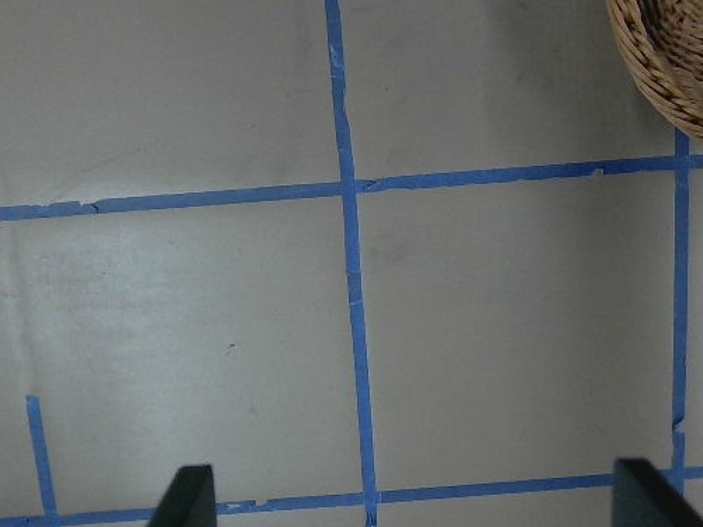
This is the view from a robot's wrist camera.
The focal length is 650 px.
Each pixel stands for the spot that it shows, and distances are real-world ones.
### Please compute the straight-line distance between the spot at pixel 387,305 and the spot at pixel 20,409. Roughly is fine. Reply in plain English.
The spot at pixel 387,305 and the spot at pixel 20,409 are 11 in apart.

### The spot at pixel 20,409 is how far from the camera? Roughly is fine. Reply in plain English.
The spot at pixel 20,409 is at a depth of 19 in.

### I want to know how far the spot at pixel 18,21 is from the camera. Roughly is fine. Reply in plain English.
The estimated depth of the spot at pixel 18,21 from the camera is 17 in.

